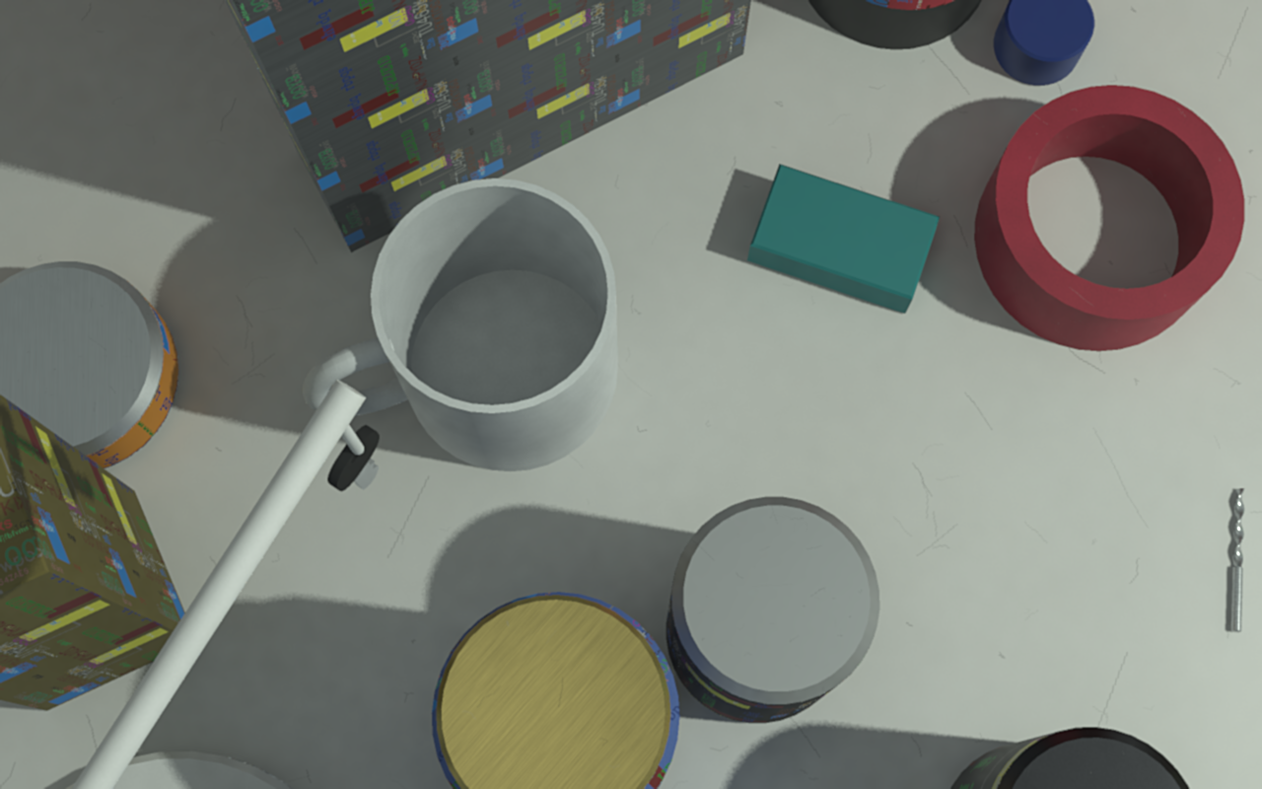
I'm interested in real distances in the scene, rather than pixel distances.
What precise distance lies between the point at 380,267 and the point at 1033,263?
0.866 ft

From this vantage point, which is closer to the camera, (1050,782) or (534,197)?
(1050,782)

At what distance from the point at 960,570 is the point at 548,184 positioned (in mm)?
243

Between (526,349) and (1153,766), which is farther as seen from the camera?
(526,349)

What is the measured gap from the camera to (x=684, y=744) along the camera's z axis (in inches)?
28.72

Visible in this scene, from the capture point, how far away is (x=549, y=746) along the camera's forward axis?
0.597m

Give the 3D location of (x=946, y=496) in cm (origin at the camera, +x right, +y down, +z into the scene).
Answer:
(13.2, 4.3, 75.5)

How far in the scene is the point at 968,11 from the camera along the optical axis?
0.794 metres

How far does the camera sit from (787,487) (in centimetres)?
75.5

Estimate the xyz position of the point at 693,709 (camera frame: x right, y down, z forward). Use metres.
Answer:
(0.026, 0.129, 0.733)

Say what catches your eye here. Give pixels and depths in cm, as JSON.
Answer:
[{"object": "block", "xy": [843, 239], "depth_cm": 75.8}, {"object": "key", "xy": [356, 464], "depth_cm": 53.0}]

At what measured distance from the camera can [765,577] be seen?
0.635 metres

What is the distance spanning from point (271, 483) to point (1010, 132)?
0.435 metres

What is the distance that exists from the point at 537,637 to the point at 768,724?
16.2 cm

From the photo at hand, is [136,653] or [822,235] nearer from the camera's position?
[136,653]

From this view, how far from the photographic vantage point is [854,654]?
629mm

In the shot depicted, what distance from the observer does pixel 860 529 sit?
0.751m

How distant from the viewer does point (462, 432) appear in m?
0.696
